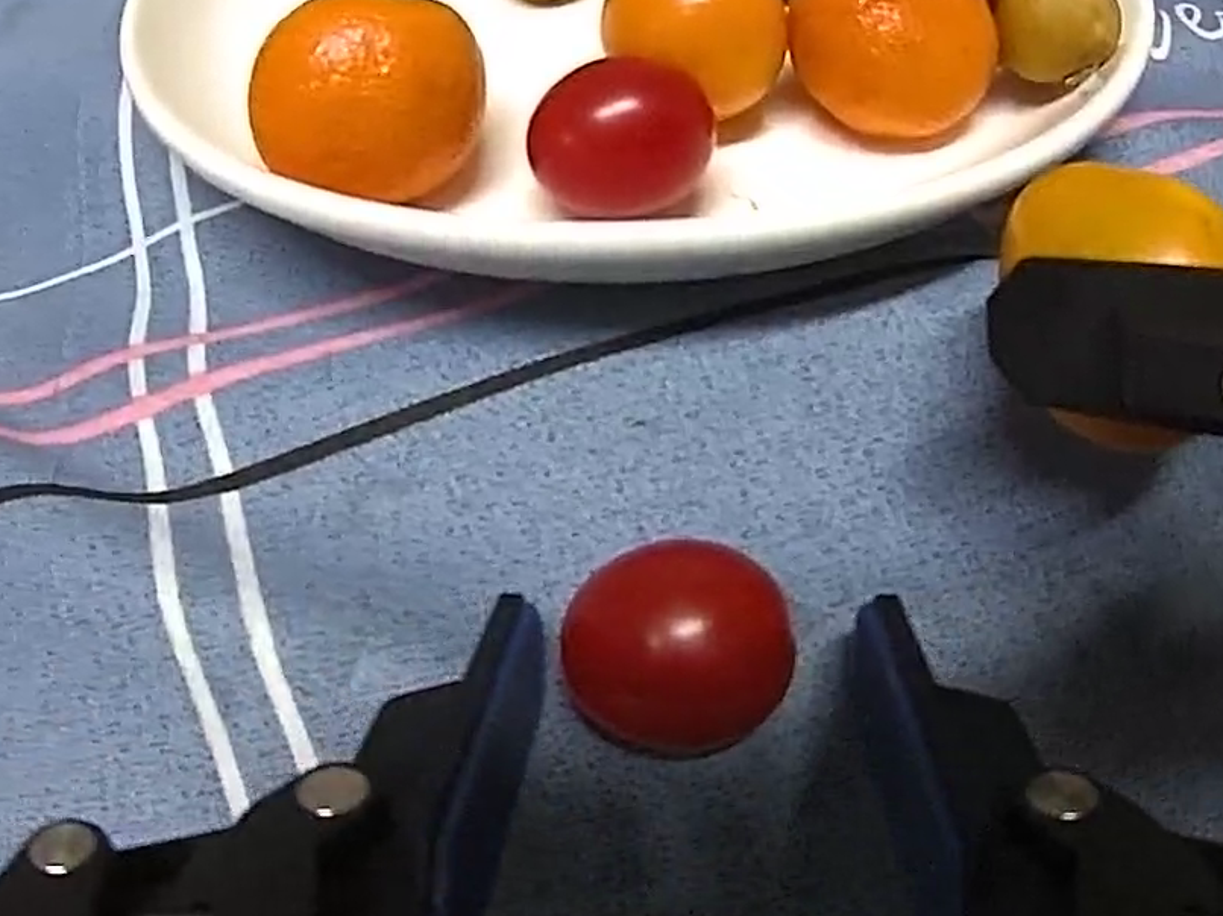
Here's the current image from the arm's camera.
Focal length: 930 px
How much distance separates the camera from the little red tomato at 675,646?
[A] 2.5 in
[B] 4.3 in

[B] 4.3 in

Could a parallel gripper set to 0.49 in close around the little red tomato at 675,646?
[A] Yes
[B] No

[B] No

